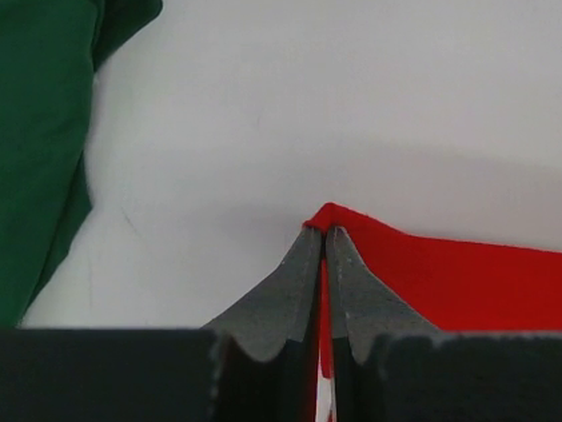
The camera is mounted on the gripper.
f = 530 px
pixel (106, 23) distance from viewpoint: 0.31 meters.
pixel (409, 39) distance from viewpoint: 0.30 meters.
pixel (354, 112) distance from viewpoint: 0.30 meters.
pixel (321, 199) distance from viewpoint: 0.29 meters.
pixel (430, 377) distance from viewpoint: 0.03 meters.
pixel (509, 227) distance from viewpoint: 0.27 meters.
